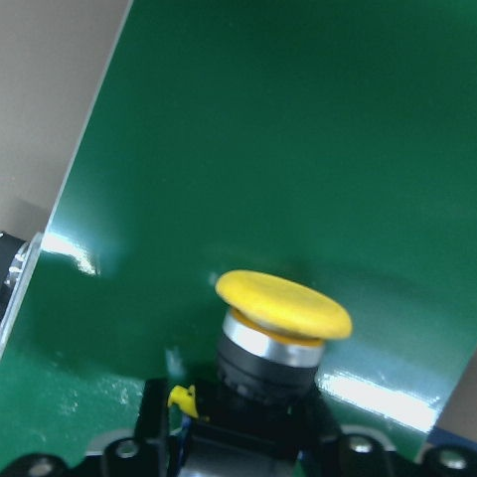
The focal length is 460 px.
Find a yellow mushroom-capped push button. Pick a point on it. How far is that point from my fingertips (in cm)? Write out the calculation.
Where the fingertips would meet: pixel (228, 405), depth ≈ 16.0 cm
Yellow mushroom-capped push button: pixel (283, 307), depth ≈ 12.0 cm
Ahead = object depth − fingertip depth = 12.0 − 16.0 = -4.0 cm
Right of the fingertips ≈ 1.1 cm
Down from the fingertips ≈ -4.0 cm
Straight-line distance = √(ahead² + right² + down²) = √((-4.0)² + 1.1² + (-4.0)²) = 5.8 cm
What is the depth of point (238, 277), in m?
0.136
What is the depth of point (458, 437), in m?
0.242
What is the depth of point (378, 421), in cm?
15.9
